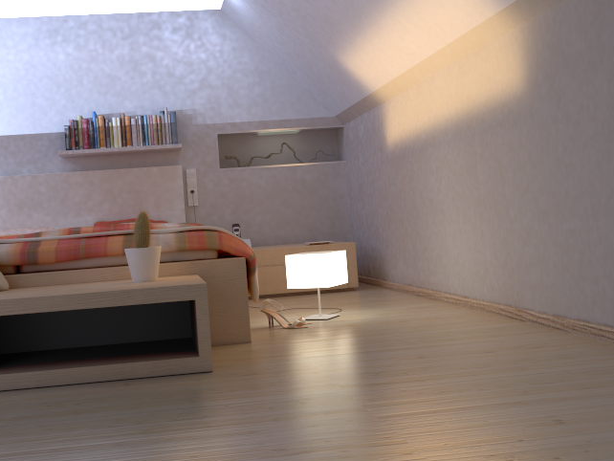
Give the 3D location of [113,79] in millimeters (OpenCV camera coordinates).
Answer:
(-1494, -1163, 6438)

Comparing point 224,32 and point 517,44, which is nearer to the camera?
point 517,44

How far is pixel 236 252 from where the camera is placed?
12.0ft

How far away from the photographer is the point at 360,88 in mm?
5719

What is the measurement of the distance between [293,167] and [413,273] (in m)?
1.79

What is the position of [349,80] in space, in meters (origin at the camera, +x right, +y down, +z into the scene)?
(0.29, -1.01, 5.75)

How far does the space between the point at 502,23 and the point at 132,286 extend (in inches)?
75.5

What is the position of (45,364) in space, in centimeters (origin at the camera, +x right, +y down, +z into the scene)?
(-92, 47, 294)

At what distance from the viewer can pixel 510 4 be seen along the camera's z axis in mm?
3470

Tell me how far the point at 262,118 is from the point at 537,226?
3462 millimetres

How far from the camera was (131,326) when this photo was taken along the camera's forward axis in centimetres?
340

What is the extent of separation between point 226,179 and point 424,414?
15.3 feet

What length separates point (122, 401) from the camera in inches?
98.5

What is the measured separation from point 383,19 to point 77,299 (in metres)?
2.45

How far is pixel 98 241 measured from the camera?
359cm

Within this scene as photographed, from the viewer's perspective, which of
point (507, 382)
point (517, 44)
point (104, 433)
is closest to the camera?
point (104, 433)

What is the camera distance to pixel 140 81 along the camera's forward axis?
6.48 m

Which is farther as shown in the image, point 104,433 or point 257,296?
point 257,296

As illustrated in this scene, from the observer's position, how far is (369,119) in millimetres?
5984

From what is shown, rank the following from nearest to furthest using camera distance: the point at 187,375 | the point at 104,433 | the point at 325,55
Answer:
the point at 104,433 → the point at 187,375 → the point at 325,55

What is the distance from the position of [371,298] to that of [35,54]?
10.6ft

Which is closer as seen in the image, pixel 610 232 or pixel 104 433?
pixel 104 433

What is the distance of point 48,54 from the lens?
20.8 ft
